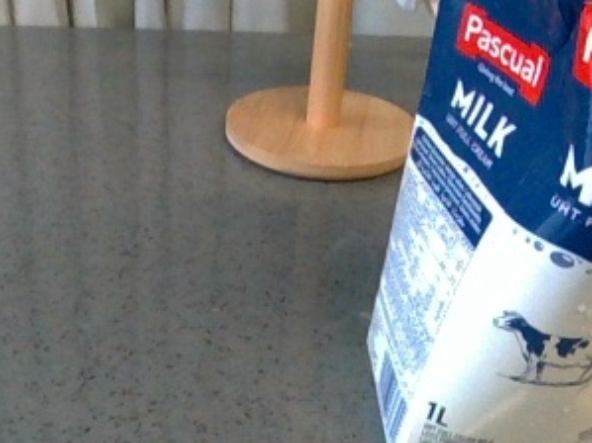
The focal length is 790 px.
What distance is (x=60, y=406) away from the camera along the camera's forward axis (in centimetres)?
29.7

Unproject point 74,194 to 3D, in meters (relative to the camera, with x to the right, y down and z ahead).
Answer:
(-0.126, -0.015, 0.436)

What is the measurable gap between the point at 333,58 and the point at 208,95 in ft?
0.42

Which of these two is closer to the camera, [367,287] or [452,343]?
[452,343]

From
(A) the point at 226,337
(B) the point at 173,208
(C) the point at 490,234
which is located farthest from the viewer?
(B) the point at 173,208

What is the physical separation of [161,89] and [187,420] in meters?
0.34

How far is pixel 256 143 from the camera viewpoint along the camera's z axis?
0.49 m

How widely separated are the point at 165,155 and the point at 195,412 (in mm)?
225

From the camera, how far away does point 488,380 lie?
25.7 centimetres

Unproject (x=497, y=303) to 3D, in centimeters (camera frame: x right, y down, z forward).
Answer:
(5.9, 2.4, 24.3)

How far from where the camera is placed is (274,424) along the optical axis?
304 mm

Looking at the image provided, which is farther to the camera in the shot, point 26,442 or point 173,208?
point 173,208

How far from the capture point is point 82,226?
16.15 inches

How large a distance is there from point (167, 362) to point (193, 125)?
0.24 m

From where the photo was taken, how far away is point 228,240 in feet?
1.36

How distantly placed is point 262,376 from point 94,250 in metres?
0.12

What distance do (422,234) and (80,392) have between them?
14.5 cm

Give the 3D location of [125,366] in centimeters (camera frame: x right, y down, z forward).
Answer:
(-7.0, 6.0, 32.1)

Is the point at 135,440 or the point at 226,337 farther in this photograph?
the point at 226,337

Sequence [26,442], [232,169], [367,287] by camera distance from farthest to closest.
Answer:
[232,169], [367,287], [26,442]

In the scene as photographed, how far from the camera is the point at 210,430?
0.30 m

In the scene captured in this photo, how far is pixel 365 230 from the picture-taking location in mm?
436

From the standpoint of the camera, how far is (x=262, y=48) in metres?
0.69
